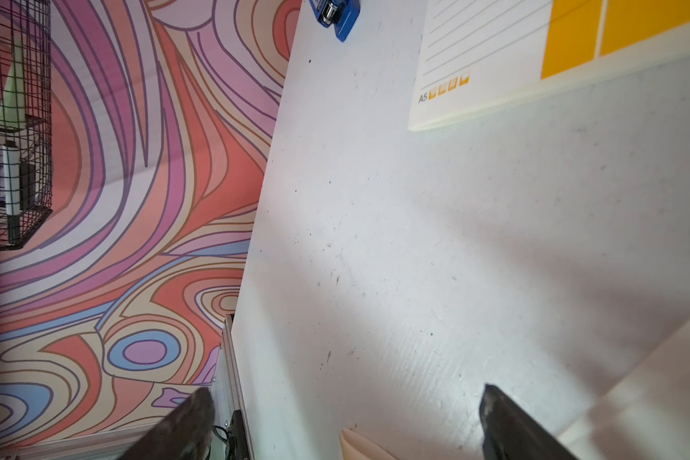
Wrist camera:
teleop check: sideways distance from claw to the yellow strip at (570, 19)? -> right by 0.090 meters
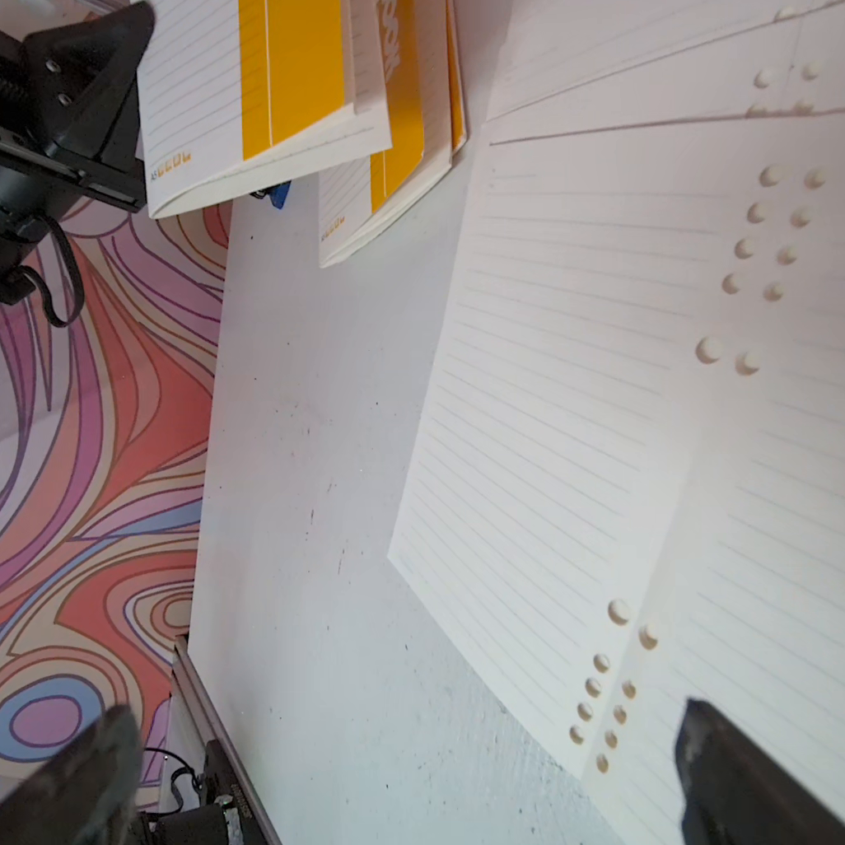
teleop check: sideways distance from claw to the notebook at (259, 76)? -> left by 0.070 meters
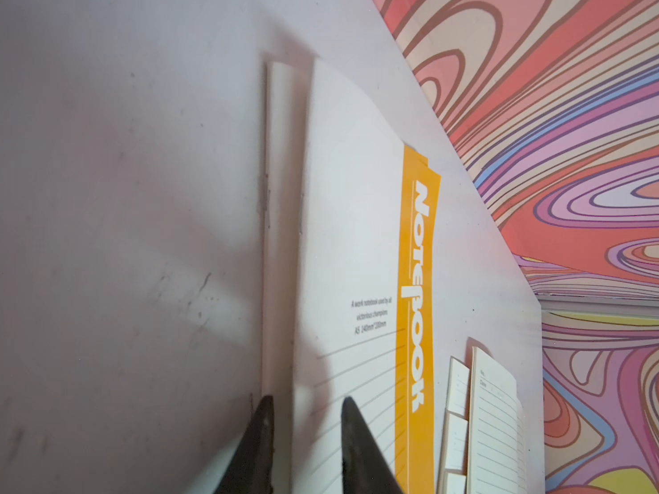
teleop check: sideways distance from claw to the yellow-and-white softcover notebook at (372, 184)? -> right by 0.034 meters
